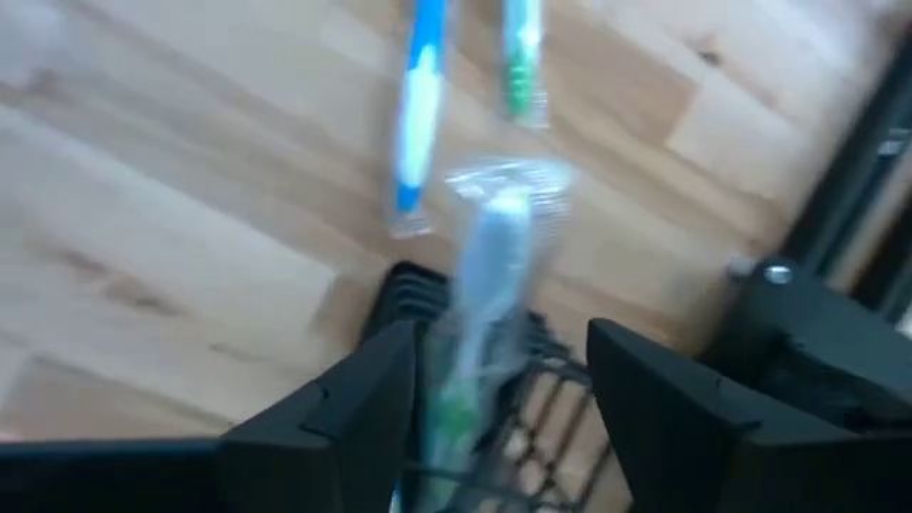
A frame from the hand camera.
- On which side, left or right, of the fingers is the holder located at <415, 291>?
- Left.
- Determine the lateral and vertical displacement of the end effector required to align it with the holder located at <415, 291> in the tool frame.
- Left by 3.4 centimetres, then down by 3.4 centimetres.
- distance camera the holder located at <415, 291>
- 21.2 centimetres.
